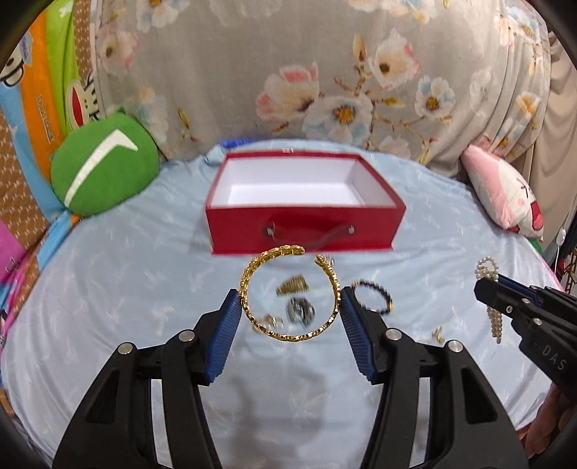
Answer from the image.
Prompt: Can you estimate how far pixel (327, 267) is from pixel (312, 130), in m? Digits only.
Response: 0.596

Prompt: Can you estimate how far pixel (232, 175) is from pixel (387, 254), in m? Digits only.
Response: 0.392

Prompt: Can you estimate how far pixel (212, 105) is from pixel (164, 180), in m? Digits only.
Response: 0.252

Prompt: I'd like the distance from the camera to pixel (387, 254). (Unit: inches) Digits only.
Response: 14.7

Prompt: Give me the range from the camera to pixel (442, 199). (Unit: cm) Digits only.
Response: 55.1

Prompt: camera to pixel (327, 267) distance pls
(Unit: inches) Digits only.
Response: 5.3

